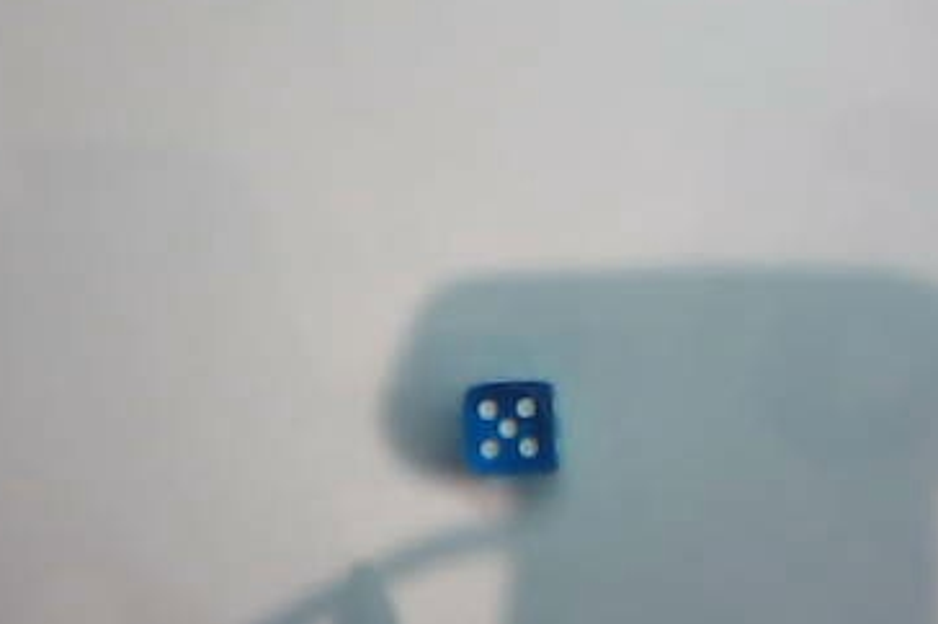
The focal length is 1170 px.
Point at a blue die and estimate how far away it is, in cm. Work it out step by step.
Pixel: (511, 437)
Opposite edges: (511, 382), (511, 473)
Apparent span = 473 - 382 = 91 px
Physical span ≈ 1.1 cm
Depth = focal length · physical span / apparent span = 1170 · 1.1 / 91 = 14.1 cm
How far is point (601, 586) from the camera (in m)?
0.152
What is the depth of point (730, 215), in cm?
15.9
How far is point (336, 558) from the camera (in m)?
0.157
